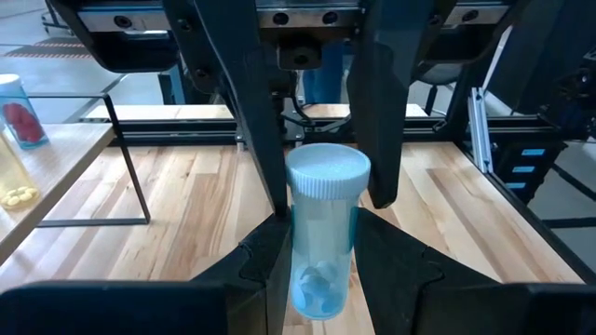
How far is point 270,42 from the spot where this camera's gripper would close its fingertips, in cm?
9.6

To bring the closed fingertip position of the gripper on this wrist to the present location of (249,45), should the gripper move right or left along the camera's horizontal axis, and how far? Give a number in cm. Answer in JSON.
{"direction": "left", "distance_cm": 2.7}

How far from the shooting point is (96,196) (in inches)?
17.36

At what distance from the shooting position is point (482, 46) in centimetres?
13.9

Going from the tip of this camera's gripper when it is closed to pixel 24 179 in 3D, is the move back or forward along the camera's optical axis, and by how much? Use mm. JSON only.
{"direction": "forward", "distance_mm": 110}

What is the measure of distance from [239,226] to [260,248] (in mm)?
339

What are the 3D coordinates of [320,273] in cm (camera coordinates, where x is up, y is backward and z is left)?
(-3.6, -10.5, -0.7)

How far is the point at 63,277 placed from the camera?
1.086ft

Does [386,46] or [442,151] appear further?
[442,151]

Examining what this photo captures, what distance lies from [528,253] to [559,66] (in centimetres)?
234.9

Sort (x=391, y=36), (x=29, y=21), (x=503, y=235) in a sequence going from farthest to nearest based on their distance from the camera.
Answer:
(x=29, y=21)
(x=503, y=235)
(x=391, y=36)

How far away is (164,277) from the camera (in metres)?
0.334

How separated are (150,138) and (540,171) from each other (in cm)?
79.5

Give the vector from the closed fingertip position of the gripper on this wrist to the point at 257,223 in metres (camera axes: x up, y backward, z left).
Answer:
(-0.053, -0.296, 0.067)

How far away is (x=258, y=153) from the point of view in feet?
0.335

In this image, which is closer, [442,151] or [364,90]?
[364,90]

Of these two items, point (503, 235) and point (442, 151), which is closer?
point (503, 235)

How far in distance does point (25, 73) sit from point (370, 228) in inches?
169.65

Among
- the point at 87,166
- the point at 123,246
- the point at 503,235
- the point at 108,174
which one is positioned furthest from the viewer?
the point at 108,174

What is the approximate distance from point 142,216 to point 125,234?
0.033 m

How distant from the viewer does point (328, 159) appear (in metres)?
0.100

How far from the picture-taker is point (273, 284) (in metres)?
0.062

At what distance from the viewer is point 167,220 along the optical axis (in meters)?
0.407

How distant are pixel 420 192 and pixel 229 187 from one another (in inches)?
11.63

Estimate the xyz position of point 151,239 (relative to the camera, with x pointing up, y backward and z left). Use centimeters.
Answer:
(-8.8, -37.9, 18.8)

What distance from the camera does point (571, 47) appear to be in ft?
6.309

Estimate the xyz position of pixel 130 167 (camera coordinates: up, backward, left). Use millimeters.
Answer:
(3, -353, 199)
